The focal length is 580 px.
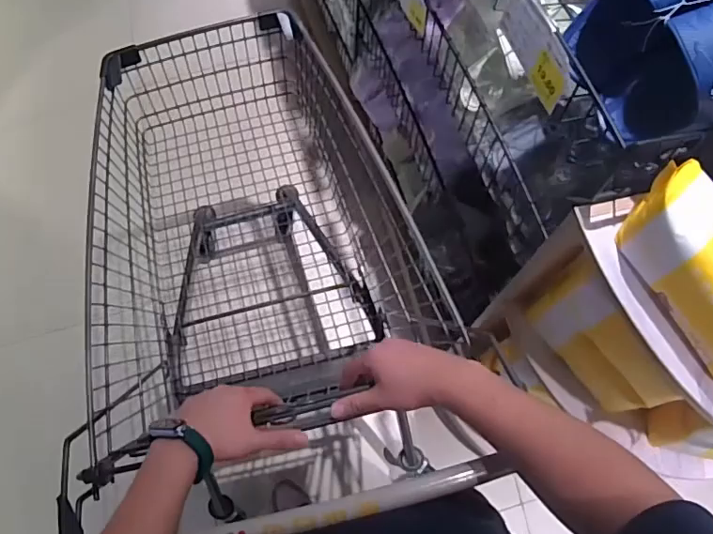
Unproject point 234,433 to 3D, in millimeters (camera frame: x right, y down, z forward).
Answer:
(-115, 157, 523)

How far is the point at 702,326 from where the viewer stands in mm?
492

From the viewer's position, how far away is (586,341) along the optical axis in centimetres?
70.7

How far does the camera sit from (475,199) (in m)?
1.15

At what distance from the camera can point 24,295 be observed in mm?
1579

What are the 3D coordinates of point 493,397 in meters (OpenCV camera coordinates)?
(0.118, 0.109, 0.475)

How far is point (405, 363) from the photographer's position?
55.6 cm

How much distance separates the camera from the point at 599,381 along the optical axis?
74.4 cm

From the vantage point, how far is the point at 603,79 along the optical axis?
22.24 inches

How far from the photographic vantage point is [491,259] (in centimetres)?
112.8

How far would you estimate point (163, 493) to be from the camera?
447mm
